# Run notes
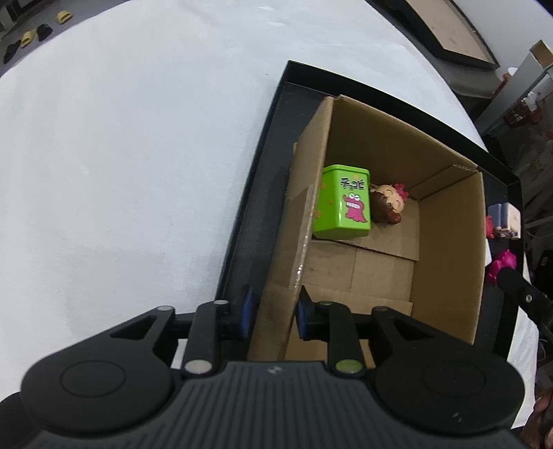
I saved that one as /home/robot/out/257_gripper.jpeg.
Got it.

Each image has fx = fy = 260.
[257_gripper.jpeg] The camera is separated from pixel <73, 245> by 204 millimeters.
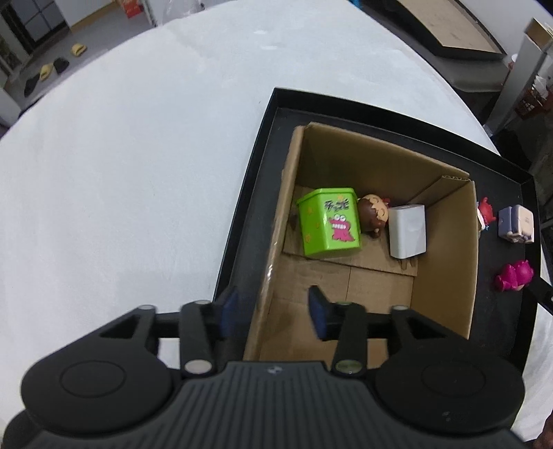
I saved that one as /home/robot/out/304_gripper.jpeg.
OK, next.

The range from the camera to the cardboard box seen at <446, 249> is 189 millimeters.
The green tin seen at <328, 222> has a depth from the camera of 196 millimeters.
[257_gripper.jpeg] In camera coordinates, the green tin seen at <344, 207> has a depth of 184 millimeters.
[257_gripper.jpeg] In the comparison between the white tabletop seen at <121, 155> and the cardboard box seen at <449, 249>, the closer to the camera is the cardboard box.
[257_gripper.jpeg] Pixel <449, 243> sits 196 millimeters from the camera.
